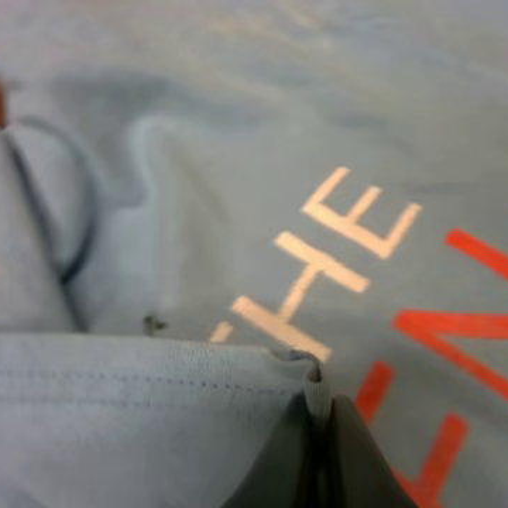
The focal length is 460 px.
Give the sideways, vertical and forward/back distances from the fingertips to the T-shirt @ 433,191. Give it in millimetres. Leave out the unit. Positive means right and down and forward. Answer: (38, -26, 77)
